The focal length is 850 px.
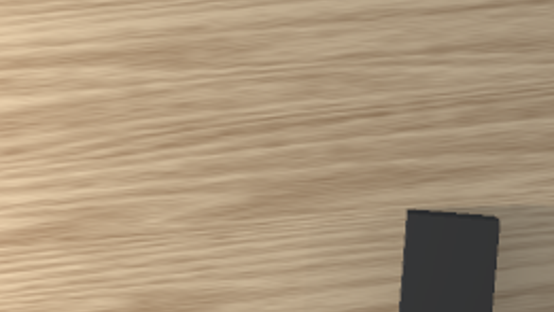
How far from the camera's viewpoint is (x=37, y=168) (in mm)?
466

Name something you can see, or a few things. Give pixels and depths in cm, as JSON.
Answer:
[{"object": "block", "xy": [448, 276], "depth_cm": 40.7}]

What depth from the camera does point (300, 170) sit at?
44.7 centimetres

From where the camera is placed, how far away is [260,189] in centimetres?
45.0

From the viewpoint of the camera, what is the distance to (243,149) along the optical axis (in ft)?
1.48

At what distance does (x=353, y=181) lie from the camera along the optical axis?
0.44m
